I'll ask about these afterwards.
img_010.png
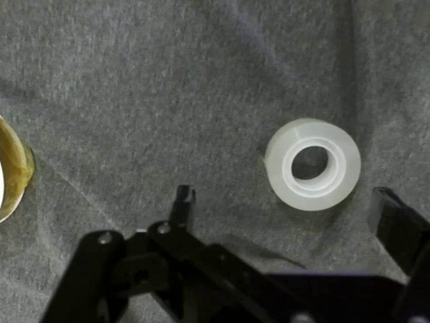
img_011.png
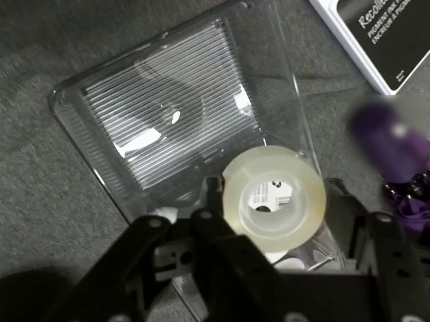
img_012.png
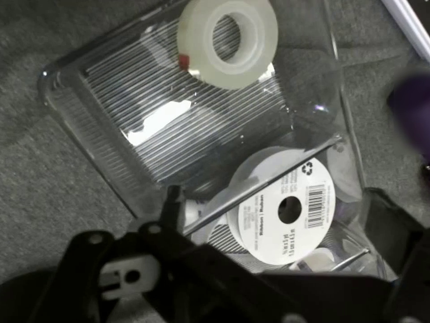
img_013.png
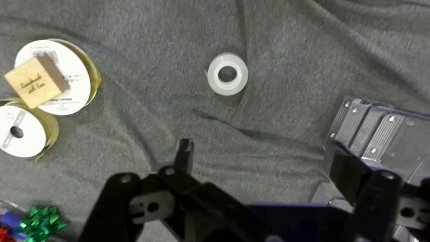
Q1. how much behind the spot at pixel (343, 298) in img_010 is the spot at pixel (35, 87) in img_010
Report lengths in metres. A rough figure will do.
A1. 0.13 m

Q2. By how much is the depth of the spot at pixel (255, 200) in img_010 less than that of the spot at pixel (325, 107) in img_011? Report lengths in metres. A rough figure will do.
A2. 0.07 m

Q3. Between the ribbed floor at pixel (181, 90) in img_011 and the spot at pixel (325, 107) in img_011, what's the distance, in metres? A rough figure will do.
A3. 0.13 m

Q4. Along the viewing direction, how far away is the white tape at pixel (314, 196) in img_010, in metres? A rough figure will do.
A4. 0.20 m

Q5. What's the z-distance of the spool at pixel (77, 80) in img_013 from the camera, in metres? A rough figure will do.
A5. 0.34 m

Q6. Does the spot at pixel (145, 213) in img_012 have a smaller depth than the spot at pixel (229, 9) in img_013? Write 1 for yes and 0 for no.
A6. 1

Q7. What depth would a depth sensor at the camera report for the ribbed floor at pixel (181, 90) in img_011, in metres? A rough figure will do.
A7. 0.23 m

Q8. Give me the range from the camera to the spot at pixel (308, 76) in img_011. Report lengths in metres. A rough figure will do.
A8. 0.27 m

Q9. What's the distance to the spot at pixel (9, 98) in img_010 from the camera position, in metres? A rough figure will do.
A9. 0.21 m

